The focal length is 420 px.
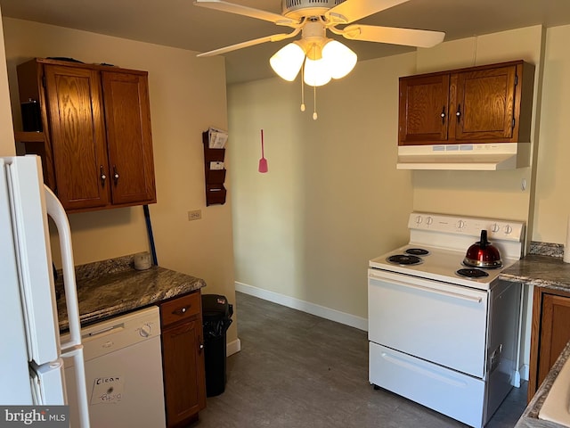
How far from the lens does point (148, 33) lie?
2629 mm

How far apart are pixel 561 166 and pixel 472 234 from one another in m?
0.71

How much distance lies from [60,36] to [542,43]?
2.97m

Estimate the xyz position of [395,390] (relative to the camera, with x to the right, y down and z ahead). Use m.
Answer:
(0.76, 1.21, 2.92)

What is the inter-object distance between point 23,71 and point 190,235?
151 cm

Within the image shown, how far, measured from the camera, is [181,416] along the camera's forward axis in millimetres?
2588

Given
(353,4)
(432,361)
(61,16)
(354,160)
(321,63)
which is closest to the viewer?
(353,4)

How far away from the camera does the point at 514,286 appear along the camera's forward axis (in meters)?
2.80

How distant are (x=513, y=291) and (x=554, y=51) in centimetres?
158

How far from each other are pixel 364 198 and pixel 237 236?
1900 mm

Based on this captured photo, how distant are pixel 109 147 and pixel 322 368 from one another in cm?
227

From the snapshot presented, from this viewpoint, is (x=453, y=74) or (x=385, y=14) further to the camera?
(x=453, y=74)

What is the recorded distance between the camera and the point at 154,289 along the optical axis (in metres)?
2.46

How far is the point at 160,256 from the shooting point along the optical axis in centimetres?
307

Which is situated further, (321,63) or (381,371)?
(381,371)

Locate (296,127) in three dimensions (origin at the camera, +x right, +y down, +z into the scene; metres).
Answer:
(0.11, -0.88, 4.28)

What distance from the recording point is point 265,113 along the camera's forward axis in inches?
178

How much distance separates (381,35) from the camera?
1.69m

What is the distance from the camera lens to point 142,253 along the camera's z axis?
9.53 ft

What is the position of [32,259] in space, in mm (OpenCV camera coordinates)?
(-660, 118, 1110)

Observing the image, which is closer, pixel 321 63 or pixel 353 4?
pixel 353 4

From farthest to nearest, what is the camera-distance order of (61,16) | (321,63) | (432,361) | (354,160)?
(354,160) > (432,361) > (61,16) > (321,63)

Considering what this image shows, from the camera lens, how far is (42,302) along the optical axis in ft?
3.73
